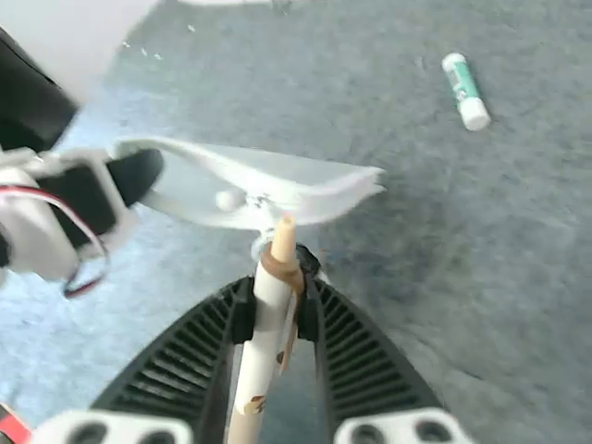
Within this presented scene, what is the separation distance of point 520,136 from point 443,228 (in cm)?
12.8

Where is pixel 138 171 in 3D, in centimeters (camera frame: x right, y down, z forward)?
(-9.8, -3.0, 24.6)

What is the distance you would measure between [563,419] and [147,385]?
0.276 meters

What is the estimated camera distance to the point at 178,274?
0.481m

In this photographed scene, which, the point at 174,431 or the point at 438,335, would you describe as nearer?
the point at 174,431

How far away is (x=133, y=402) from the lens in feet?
0.274

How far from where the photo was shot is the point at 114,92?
0.746m

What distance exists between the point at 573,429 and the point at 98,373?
0.434 meters

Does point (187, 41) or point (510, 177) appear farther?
point (187, 41)

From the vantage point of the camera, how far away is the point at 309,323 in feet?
0.400

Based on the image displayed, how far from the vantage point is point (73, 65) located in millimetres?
991

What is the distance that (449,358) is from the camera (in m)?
0.304

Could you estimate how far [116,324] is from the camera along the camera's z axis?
1.564ft

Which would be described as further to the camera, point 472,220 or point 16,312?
point 16,312

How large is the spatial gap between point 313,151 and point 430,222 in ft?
0.604

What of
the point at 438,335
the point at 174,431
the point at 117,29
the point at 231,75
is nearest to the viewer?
the point at 174,431

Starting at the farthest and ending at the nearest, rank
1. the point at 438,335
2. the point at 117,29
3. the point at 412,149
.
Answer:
the point at 117,29, the point at 412,149, the point at 438,335

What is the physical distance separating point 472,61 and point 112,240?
0.420 m

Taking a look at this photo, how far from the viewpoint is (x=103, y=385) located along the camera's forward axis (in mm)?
440

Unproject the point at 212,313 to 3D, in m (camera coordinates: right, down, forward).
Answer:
(-0.025, 0.025, 0.114)

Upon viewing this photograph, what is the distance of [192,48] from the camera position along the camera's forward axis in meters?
0.710

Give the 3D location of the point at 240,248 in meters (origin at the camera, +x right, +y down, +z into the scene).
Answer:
(-0.071, 0.028, 0.457)

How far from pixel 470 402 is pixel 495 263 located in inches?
4.06
